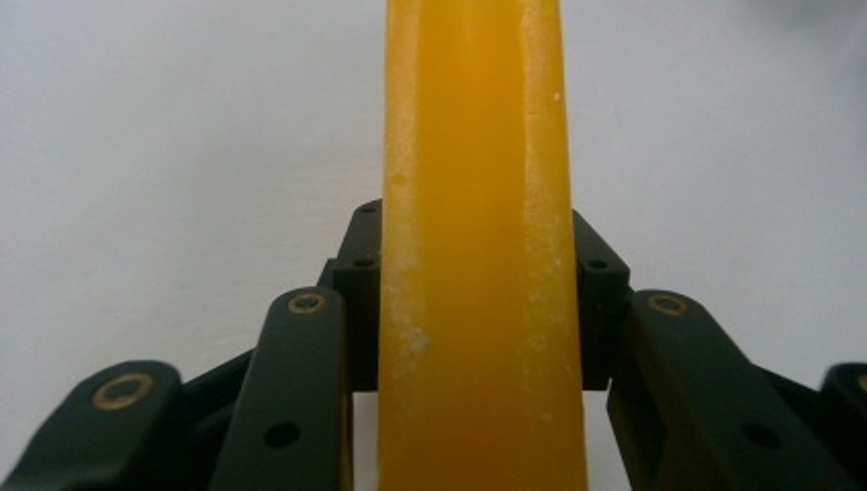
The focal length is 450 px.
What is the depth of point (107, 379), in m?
0.060
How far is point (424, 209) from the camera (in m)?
0.076
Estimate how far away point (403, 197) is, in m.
0.078
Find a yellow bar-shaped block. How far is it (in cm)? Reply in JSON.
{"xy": [479, 363], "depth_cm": 7.0}
